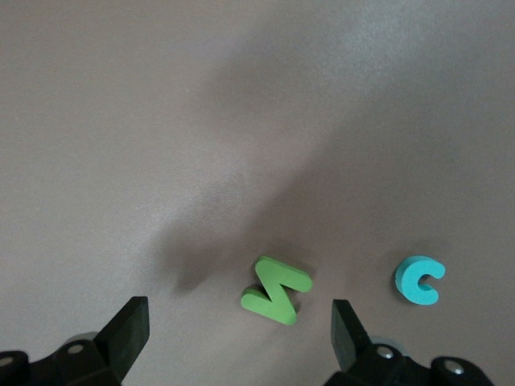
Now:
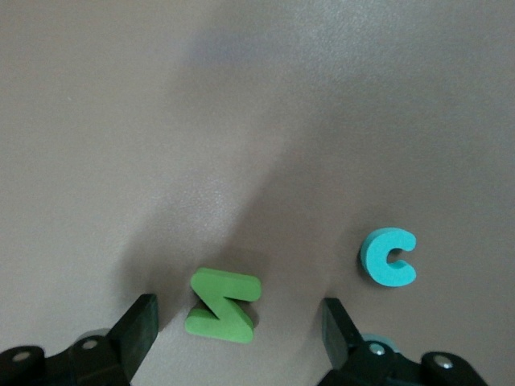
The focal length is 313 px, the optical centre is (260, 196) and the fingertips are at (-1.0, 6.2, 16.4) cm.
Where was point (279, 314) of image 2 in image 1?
[321, 307]
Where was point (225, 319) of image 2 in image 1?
[276, 302]
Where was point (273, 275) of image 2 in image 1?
[321, 274]
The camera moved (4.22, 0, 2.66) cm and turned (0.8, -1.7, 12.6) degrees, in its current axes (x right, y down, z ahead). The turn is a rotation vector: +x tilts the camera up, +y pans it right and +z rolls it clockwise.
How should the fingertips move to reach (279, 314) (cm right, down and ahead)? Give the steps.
Match in image 1: (321, 307)
Lens distortion: small
Corrected for the turn = (321, 307) rotated by (-0.8, 1.7, -12.6) degrees = (355, 296)
Shift in x = 355 - 279 = 76 px
Pixels from centre = 355 - 260 = 95 px
Depth = (focal length * move right - pixels from centre * move ahead) / shift = (313 * 4.22 - 95 * 2.66) / 76 = (1320.86 - 252.7) / 76 = 1068.16 / 76 = 14.1 cm
Right of the camera = (x - centre x) * depth / focal length = (279 - 260) * 14.1 / 313 = 0.9 cm
Down from the camera = (y - centre y) * depth / focal length = (314 - 196) * 14.1 / 313 = 5.3 cm
Offset = (right, down, depth) - fingertips = (0.9, 5.3, 14.1) - (-1.0, 6.2, 16.4) = (1.9, -0.9, -2.3) cm
If I closed now, would that point be between the fingertips? maybe
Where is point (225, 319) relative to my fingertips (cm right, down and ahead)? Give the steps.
Match in image 1: (276, 302)
Lens distortion: small
Corrected for the turn = (276, 302) rotated by (-0.8, 1.7, -12.6) degrees = (309, 300)
Shift in x = 309 - 225 = 84 px
Pixels from centre = 309 - 260 = 49 px
Depth = (focal length * move right - pixels from centre * move ahead) / shift = (313 * 4.22 - 49 * 2.66) / 84 = (1320.86 - 130.34) / 84 = 1190.52 / 84 = 14.2 cm
Right of the camera = (x - centre x) * depth / focal length = (225 - 260) * 14.2 / 313 = -1.6 cm
Down from the camera = (y - centre y) * depth / focal length = (319 - 196) * 14.2 / 313 = 5.6 cm
Offset = (right, down, depth) - fingertips = (-1.6, 5.6, 14.2) - (-1.0, 6.2, 16.4) = (-0.6, -0.6, -2.2) cm
If I closed now, would that point be between the fingertips? yes
